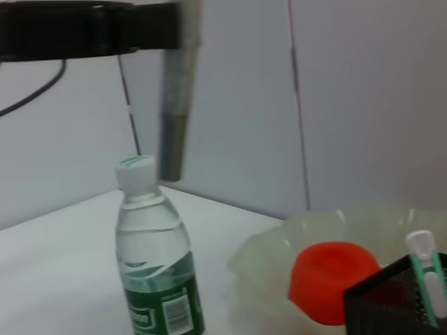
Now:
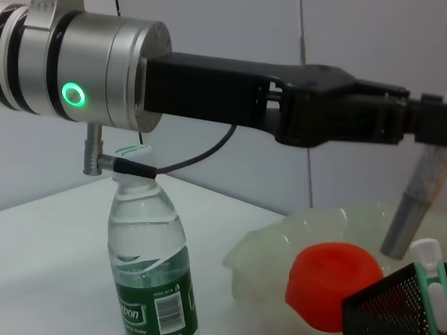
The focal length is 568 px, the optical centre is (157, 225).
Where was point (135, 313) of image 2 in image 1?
[145, 317]
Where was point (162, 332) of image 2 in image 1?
[171, 334]
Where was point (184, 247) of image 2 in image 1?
[189, 253]
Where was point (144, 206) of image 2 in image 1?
[149, 214]
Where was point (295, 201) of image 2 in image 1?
[293, 205]
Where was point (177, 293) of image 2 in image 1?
[184, 296]
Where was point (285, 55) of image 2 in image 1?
[276, 64]
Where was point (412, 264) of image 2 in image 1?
[408, 256]
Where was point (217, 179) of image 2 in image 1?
[216, 187]
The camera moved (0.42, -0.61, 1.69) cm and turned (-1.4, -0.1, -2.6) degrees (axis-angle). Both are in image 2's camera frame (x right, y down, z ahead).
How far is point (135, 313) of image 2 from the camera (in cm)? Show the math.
Same point in image 1: (145, 317)
Lens distortion: small
Corrected for the turn = (145, 317) rotated by (1.4, 0.1, 2.6) degrees = (142, 302)
Shift in y = 302 − 313 = -11 px
Pixels from centre = 302 − 225 = 77 px
Depth = (focal length × move down − pixels from centre × move ahead) ÷ shift = (568 × (-0.61) − 77 × 1.69) ÷ (-11) = (-346.48 − 130.13) ÷ (-11) = -476.61 ÷ (-11) = 43.3 cm
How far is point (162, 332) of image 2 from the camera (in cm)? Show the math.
Same point in image 1: (171, 334)
Lens distortion: small
Corrected for the turn = (171, 334) rotated by (1.4, 0.1, 2.6) degrees = (167, 320)
Shift in y = 320 − 332 = -12 px
Pixels from centre = 320 − 225 = 95 px
Depth = (focal length × move down − pixels from centre × move ahead) ÷ shift = (568 × (-0.61) − 95 × 1.69) ÷ (-12) = (-346.48 − 160.55) ÷ (-12) = -507.03 ÷ (-12) = 42.3 cm
